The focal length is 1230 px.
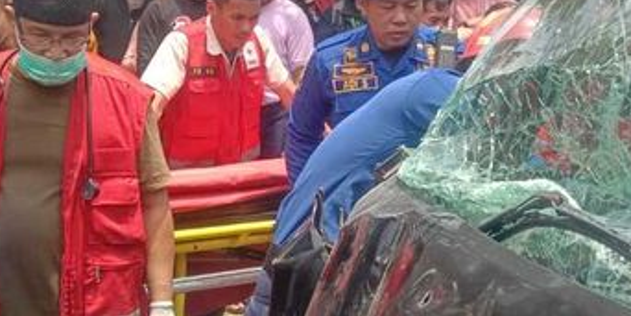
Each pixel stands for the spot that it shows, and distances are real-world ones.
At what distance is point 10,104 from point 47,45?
0.19m

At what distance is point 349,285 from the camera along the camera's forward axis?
2189 millimetres

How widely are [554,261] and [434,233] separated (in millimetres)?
214

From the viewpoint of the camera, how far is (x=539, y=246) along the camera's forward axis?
75.1 inches

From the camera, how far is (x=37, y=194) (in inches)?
118

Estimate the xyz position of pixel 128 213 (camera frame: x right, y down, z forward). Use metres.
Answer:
(-0.46, 0.14, 3.05)

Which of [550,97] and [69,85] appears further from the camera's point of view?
[69,85]

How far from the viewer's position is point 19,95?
9.90 feet

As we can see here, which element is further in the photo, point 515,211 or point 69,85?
point 69,85

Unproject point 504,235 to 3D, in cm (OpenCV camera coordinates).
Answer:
(30, 12, 197)

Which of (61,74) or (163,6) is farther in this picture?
(163,6)

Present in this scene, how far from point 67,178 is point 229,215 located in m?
1.17

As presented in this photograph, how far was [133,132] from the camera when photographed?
3.07m

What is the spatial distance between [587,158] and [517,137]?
0.20 meters

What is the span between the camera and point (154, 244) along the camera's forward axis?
3173 millimetres

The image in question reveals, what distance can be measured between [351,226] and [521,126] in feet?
1.21

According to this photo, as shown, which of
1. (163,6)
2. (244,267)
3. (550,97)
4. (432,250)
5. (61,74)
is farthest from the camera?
(163,6)

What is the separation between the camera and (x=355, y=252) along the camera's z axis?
2.24 metres

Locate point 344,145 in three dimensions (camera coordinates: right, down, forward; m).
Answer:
(0.07, -0.03, 3.19)

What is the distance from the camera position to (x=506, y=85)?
242cm

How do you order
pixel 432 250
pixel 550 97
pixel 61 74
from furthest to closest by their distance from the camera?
pixel 61 74 > pixel 550 97 > pixel 432 250

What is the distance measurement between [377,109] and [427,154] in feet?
2.31

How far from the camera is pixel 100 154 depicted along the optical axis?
118 inches
